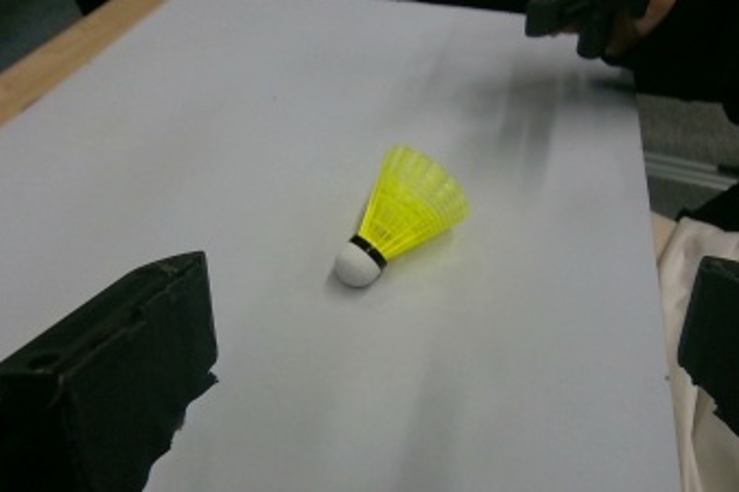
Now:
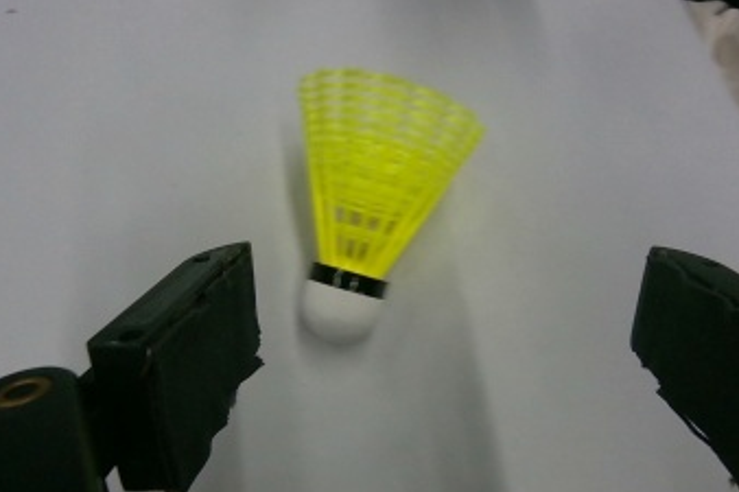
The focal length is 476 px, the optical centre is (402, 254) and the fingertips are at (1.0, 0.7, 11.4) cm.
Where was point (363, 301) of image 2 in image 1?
[370, 262]
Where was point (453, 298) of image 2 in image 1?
[423, 294]
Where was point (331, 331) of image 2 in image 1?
[347, 273]
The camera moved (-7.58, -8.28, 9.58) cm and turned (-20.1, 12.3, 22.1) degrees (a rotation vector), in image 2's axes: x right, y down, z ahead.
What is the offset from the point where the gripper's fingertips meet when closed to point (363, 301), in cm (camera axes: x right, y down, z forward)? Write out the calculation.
Match in image 1: (370, 262)
Lens distortion: small
Corrected for the turn = (370, 262) rotated by (20.1, -12.3, -22.1) degrees = (233, 124)
Shift in y = 124 - 301 = -177 px
Pixels from centre = 124 - 254 = -130 px
Depth = (focal length * move down - pixels from centre * move ahead) / shift = (476 * (-8.28) - (-130) * 9.58) / (-177) = (-3941.28 - (-1245.4)) / (-177) = -2695.88 / (-177) = 15.2 cm
Right of the camera = (x - centre x) * depth / focal length = (363 - 402) * 15.2 / 476 = -1.2 cm
Down from the camera = (y - centre y) * depth / focal length = (301 - 254) * 15.2 / 476 = 1.5 cm
Offset = (right, down, depth) - fingertips = (-1.2, 1.5, 15.2) - (1.0, 0.7, 11.4) = (-2.2, 0.8, 3.8) cm
Is that point where the fingertips would close? no
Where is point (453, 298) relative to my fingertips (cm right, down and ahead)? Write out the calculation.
Match in image 1: (423, 294)
Lens distortion: small
Corrected for the turn = (423, 294) rotated by (20.1, -12.3, -22.1) degrees = (301, 136)
Shift in y = 136 - 298 = -162 px
Pixels from centre = 136 - 254 = -118 px
Depth = (focal length * move down - pixels from centre * move ahead) / shift = (476 * (-8.28) - (-118) * 9.58) / (-162) = (-3941.28 - (-1130.44)) / (-162) = -2810.84 / (-162) = 17.4 cm
Right of the camera = (x - centre x) * depth / focal length = (453 - 402) * 17.4 / 476 = 1.9 cm
Down from the camera = (y - centre y) * depth / focal length = (298 - 254) * 17.4 / 476 = 1.6 cm
Offset = (right, down, depth) - fingertips = (1.9, 1.6, 17.4) - (1.0, 0.7, 11.4) = (0.9, 0.9, 6.0) cm
Is that point where the fingertips would close? no
